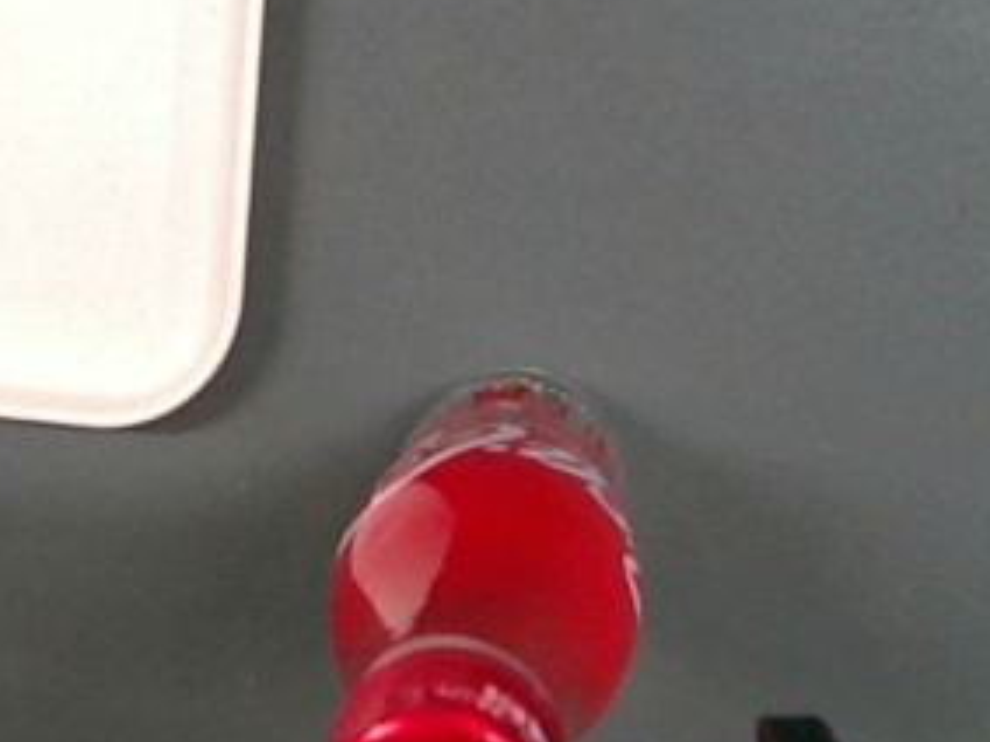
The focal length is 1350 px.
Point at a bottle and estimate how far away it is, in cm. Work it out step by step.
Location: (488, 568)
Edges: (333, 638), (629, 661)
Apparent span = √((629 − 333)² + (661 − 638)²) = 297 px
Actual span ≈ 4.7 cm
Depth = focal length × actual span ÷ apparent span = 1350 × 4.7 ÷ 297 = 21.4 cm
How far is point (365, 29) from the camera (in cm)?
32.0
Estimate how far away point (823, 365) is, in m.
0.316
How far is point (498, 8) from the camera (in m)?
0.317
